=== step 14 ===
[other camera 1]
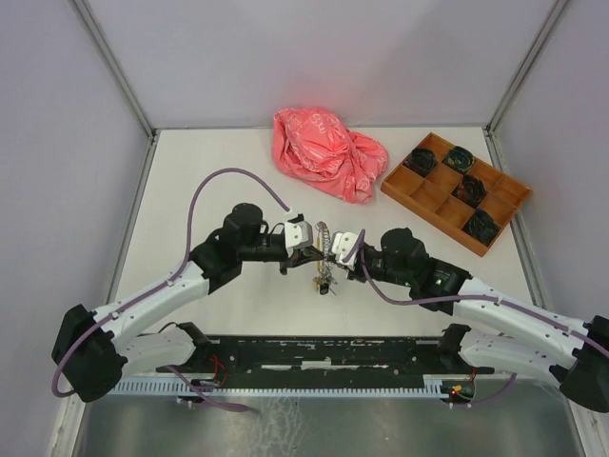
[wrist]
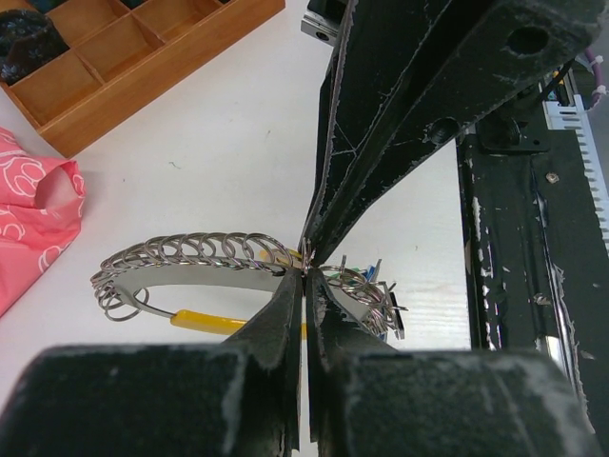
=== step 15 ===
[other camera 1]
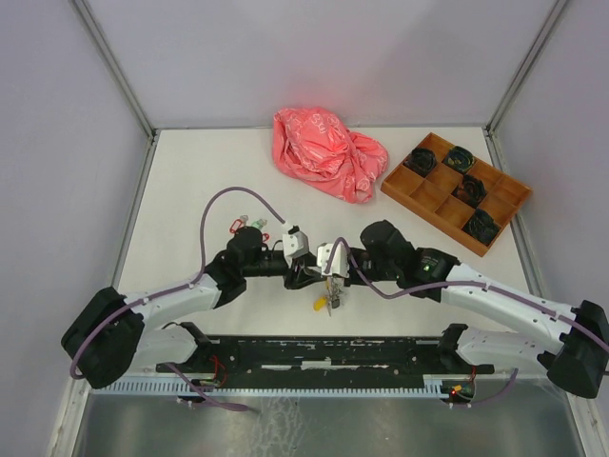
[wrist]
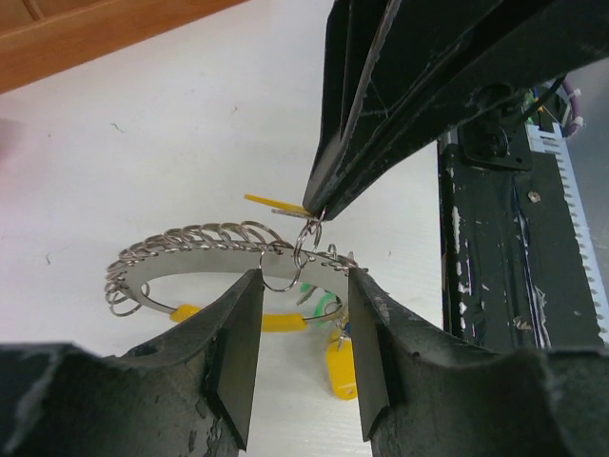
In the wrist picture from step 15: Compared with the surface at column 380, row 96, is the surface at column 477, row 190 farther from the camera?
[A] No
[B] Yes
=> [B]
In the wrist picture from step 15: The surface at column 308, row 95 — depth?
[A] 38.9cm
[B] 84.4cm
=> [A]
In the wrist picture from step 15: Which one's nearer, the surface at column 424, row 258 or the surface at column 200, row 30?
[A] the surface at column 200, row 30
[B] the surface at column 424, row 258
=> [B]
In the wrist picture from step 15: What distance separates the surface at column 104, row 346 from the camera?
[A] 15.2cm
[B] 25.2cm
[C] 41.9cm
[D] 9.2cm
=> [B]
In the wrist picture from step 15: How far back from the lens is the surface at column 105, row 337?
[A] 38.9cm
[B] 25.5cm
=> [B]
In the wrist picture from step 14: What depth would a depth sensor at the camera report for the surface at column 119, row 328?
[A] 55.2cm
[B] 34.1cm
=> [B]
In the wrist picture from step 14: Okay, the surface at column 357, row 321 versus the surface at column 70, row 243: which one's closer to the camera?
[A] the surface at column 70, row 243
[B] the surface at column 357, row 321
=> [B]
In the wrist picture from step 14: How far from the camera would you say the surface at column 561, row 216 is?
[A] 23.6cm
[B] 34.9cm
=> [B]
